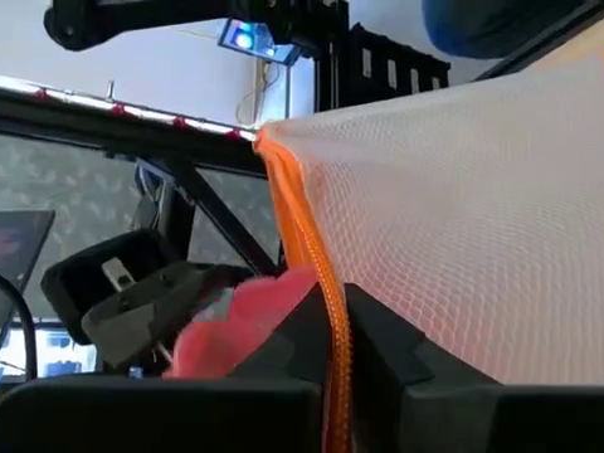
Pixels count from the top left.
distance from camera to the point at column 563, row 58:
29.5cm.
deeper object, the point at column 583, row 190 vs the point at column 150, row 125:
The point at column 150, row 125.
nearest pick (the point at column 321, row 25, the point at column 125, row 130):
The point at column 125, row 130.
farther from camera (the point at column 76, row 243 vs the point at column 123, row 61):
The point at column 123, row 61.
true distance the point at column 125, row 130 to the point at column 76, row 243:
153.2cm.
